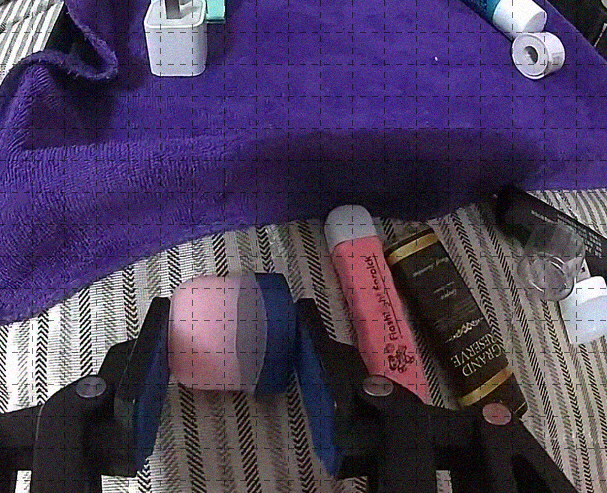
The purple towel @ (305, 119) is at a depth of 163 mm.
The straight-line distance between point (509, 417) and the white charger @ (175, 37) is 173 mm.
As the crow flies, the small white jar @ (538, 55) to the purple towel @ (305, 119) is 171 mm.
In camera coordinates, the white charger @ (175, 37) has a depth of 146 mm.
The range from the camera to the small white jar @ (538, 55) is 205 mm.
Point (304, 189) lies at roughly 129 mm from the camera.
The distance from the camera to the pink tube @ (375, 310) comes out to 123 mm.
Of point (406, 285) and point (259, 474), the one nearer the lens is point (259, 474).
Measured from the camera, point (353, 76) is 183 mm away.
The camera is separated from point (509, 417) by 73 mm.
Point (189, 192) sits 116 mm from the camera.
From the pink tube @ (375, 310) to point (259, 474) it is 60 mm.
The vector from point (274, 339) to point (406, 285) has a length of 51 mm.
